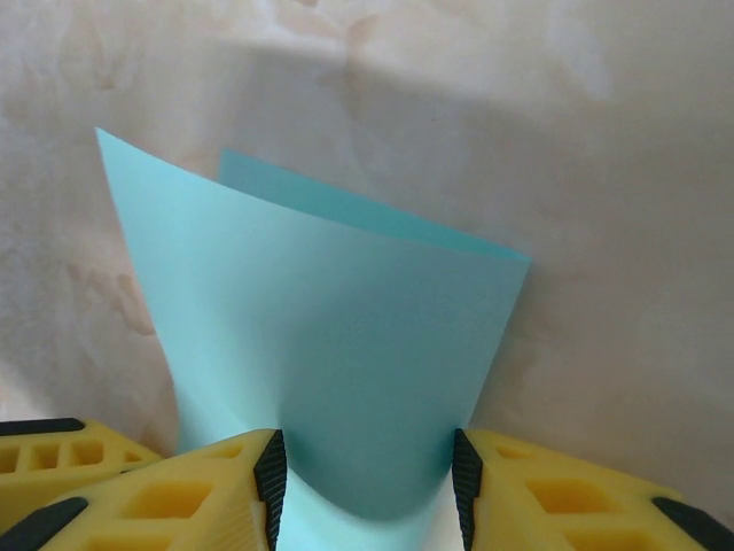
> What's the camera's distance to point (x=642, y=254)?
~3.2 in
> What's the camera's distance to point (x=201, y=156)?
~5.3 in
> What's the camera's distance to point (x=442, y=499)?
~4.2 in
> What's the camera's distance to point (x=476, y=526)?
~3.0 in
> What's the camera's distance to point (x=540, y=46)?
~3.3 in
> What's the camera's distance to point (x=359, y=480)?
~4.3 in
